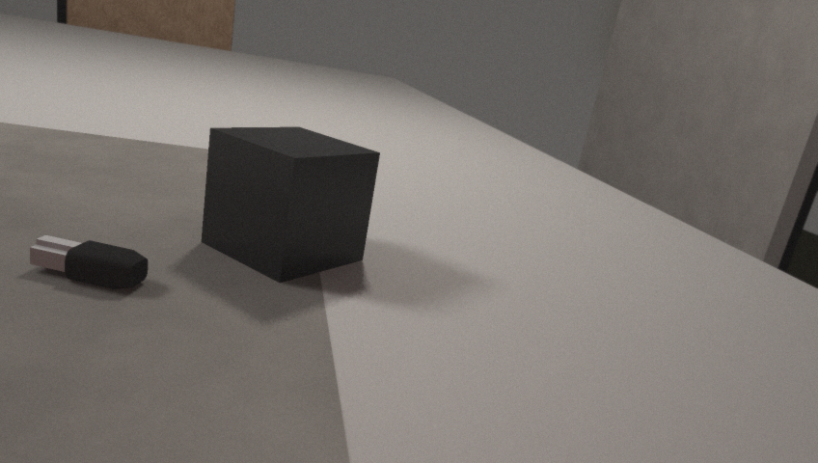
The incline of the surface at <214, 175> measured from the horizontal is 90°.
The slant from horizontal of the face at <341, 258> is 90°.
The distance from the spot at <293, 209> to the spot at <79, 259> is 7.8 centimeters.
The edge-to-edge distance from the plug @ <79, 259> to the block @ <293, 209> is 4.3 centimeters.
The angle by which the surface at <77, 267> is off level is 89°.
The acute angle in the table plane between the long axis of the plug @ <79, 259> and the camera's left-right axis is 8°.
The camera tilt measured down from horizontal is 17°.
